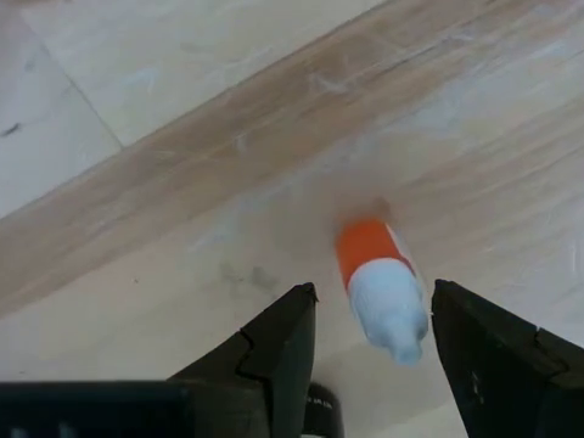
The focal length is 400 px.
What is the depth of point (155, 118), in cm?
10.1
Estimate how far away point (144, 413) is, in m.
0.036
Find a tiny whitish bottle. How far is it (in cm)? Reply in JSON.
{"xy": [383, 287], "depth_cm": 9.6}
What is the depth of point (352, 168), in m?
0.112
